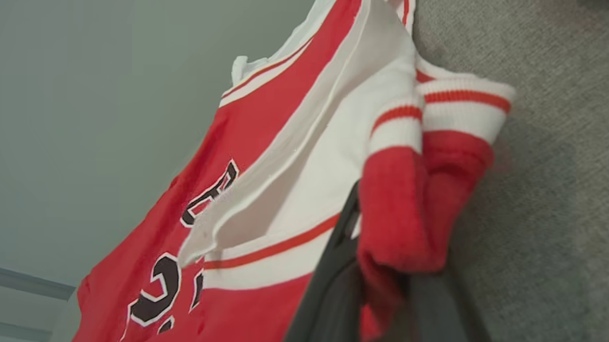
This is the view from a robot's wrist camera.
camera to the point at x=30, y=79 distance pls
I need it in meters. It's about 0.630 m away.
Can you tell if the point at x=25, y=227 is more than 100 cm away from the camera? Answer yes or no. No.
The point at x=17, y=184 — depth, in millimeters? 761 mm, roughly.
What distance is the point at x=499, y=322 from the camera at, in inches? The depth is 3.9 in.
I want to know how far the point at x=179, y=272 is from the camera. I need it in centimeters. Depth: 24.7 cm.
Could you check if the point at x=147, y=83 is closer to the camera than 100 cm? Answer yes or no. Yes.
